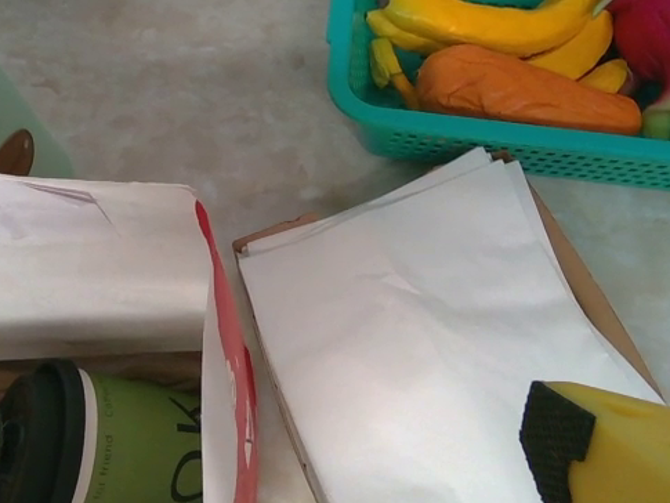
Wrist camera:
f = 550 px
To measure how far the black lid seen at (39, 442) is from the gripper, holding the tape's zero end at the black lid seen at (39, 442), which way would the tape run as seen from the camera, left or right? right
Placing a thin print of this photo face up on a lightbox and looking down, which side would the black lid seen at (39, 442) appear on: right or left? left
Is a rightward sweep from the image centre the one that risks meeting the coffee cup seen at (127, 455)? no
